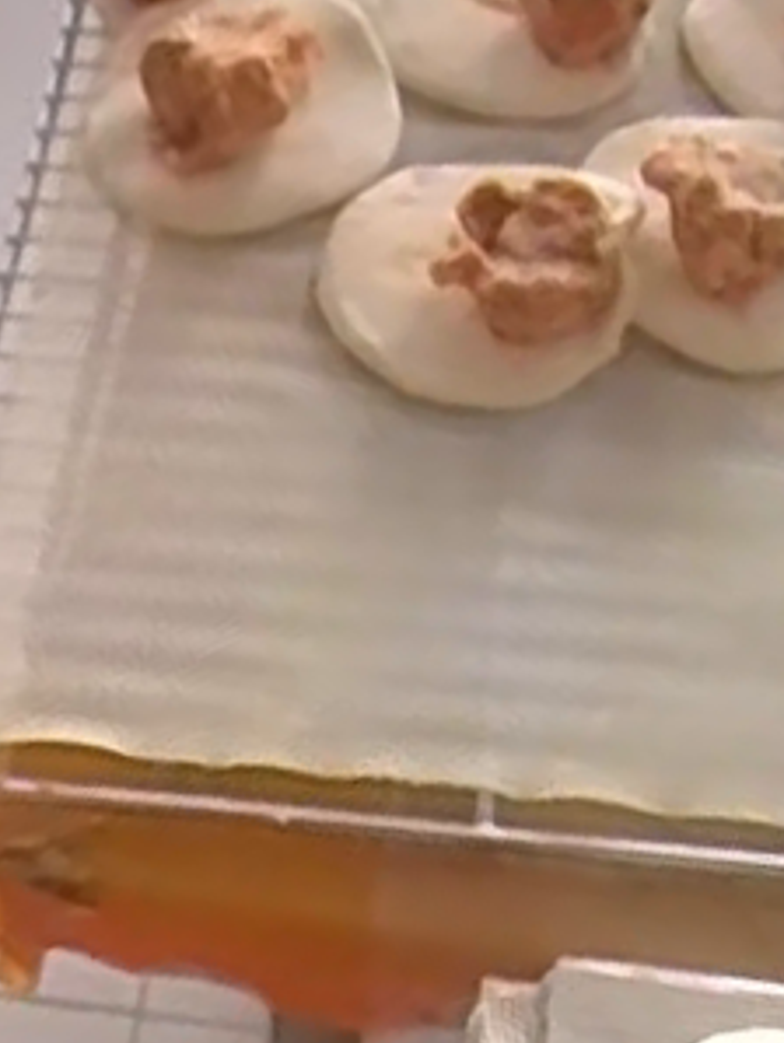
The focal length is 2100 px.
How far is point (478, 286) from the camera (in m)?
0.554
